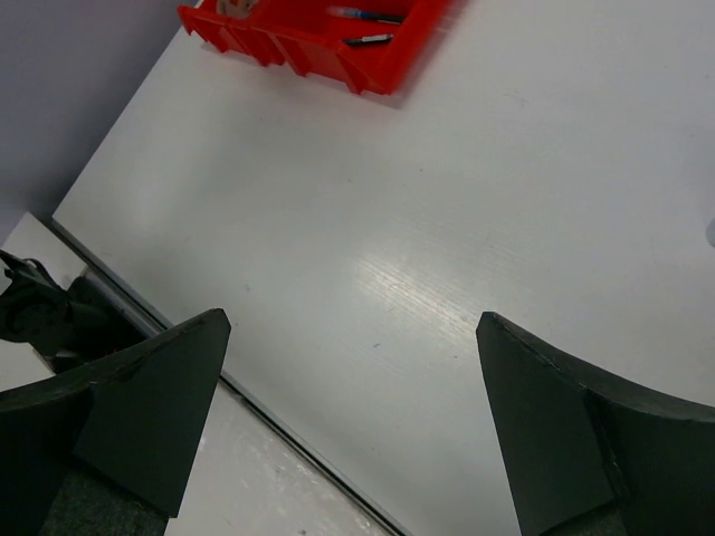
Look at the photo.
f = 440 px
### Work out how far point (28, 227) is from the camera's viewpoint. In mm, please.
647 millimetres.

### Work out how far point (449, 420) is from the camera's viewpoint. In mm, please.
357 millimetres.

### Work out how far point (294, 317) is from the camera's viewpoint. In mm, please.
440 millimetres.

